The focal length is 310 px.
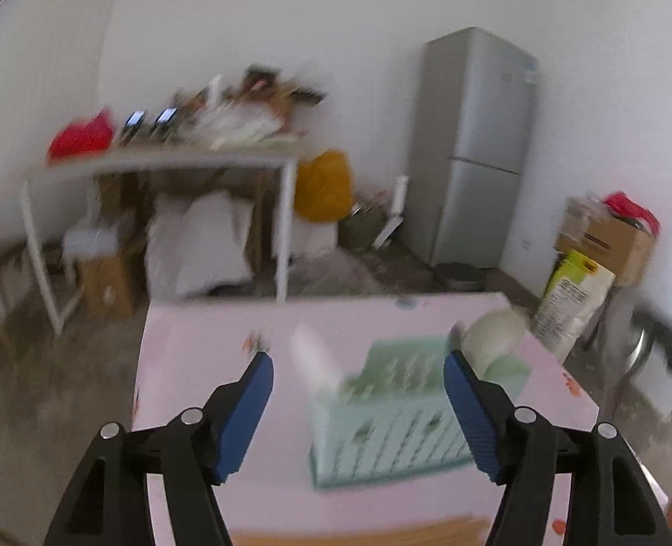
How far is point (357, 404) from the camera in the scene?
0.17 metres

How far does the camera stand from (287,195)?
90.8 cm

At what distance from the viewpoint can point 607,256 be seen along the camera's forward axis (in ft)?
3.12

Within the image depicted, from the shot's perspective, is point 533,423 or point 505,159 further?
point 505,159

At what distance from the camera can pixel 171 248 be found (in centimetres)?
126.5

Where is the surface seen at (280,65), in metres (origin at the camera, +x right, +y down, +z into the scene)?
(-0.405, -1.401, 1.705)

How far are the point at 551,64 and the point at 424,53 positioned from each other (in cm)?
95.6

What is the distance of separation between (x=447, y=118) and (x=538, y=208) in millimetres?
855

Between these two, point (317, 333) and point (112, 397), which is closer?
point (317, 333)

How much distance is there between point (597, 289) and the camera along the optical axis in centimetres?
93.2

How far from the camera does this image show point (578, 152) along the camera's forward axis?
1298 mm

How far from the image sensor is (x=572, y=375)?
42.37 inches

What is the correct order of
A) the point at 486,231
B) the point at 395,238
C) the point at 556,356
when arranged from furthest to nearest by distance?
the point at 395,238
the point at 486,231
the point at 556,356

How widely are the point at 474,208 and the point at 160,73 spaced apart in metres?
2.37

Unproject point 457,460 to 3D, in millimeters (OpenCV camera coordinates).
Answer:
(117, 186, 244)

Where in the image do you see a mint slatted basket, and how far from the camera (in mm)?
(388, 441), 200 mm

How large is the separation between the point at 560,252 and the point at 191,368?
5.329ft

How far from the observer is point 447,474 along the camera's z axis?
0.846ft
